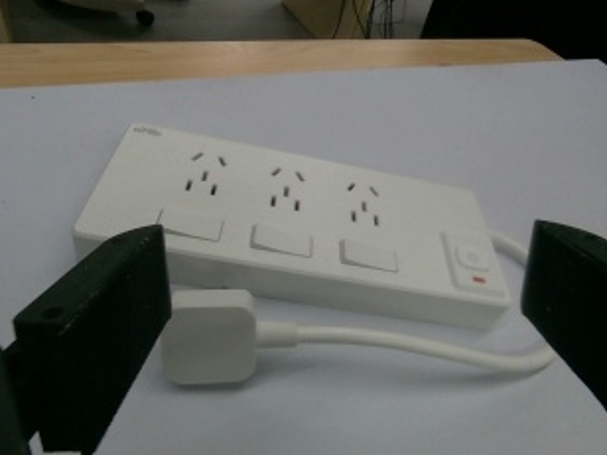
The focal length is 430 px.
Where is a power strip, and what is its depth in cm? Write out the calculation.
Position in the image: (308, 231)
Edges: (95, 190), (498, 272)
Span in the image = √((498 − 95)² + (272 − 190)²) = 411 px
Real span ≈ 20.9 cm
Depth = focal length × real span / span in the image = 430 × 20.9 / 411 = 21.9 cm
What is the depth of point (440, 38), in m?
1.425
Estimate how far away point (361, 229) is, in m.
0.225
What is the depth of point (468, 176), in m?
0.324
